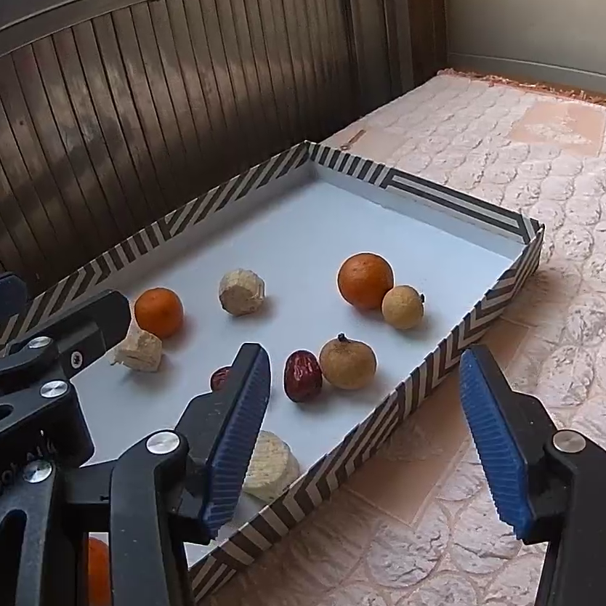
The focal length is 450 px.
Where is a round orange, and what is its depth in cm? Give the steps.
Position in the image: (363, 278)
Edge pixels: (350, 304), (378, 256)
Span in the image = sqrt((378 - 350)^2 + (304 - 256)^2) = 56 px
Actual span ≈ 3.2 cm
Depth = focal length * actual span / span in the image = 450 * 3.2 / 56 = 25.7 cm
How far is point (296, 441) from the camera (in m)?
0.20
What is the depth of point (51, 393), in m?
0.08
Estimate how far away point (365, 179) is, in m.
0.36
